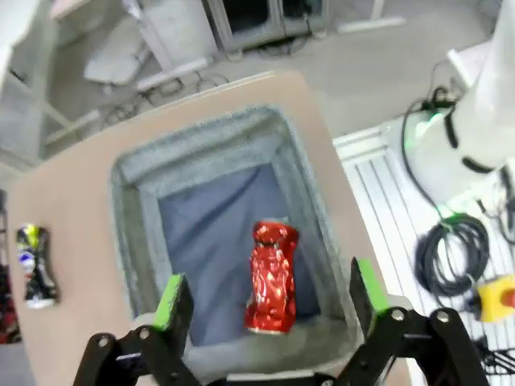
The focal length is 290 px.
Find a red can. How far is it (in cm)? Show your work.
Pixel: (273, 277)
Endpoints: (269, 333), (274, 221)
Apparent span = sqrt((274 - 269)**2 + (333 - 221)**2) = 112 px
Actual span ~ 12.0 cm
Depth = focal length * actual span / apparent span = 290 * 12.0 / 112 = 31.1 cm
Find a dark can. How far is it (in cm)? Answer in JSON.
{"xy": [36, 264], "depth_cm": 34.4}
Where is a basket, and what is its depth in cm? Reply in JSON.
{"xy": [129, 217], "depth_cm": 33.7}
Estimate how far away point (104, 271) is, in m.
0.369
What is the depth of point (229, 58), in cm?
150.2
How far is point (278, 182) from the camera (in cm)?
36.7
